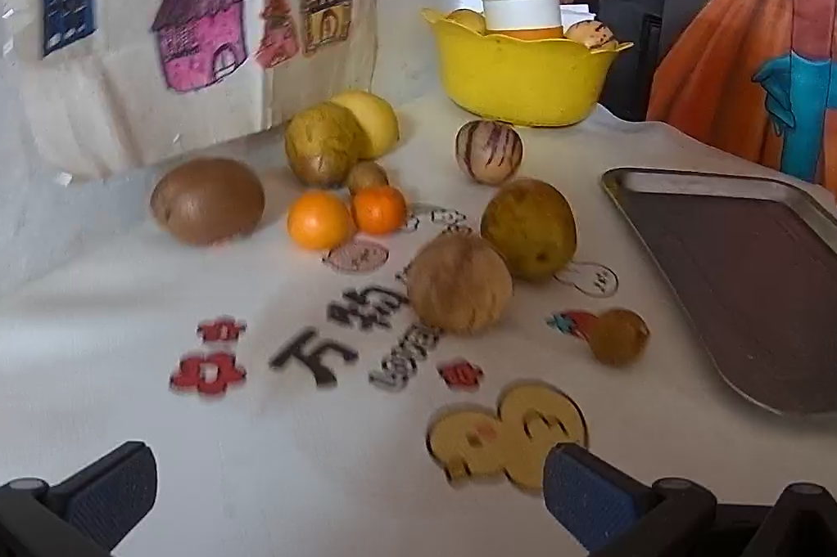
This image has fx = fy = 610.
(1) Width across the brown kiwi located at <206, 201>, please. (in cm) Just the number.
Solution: 6.3
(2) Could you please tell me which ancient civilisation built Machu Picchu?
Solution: Machu Picchu was built by the Inca civilisation in the fifteenth century.
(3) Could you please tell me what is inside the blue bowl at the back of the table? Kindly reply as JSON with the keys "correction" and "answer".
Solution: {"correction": "The bowl at the back is yellow, not blue.", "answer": "It holds some round fruit-like items and a white and orange object."}
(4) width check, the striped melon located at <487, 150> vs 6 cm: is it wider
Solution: no
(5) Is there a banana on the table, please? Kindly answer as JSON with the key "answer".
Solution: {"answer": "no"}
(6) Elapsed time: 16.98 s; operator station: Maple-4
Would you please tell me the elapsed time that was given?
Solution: The elapsed time given is 16.98 s.
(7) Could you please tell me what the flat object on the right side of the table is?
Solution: It is a dark metal tray with a raised rim.
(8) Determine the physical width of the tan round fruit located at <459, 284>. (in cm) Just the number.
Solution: 4.6
